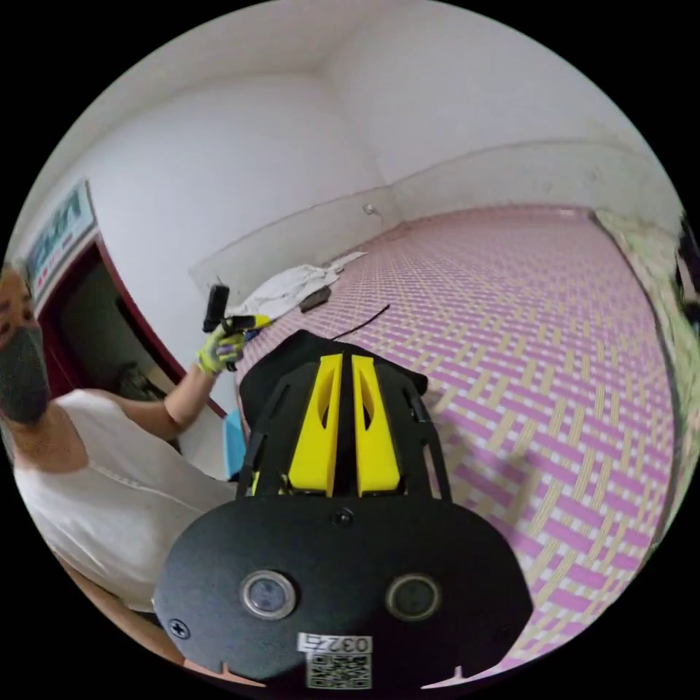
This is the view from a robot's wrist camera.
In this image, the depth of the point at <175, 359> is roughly 114.6 cm.
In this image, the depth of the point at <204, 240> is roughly 103.2 cm.
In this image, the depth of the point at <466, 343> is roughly 30.5 cm.
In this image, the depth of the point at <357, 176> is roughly 140.4 cm.
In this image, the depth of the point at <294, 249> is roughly 137.5 cm.
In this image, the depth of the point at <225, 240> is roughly 110.5 cm.
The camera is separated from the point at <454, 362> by 28.5 cm.
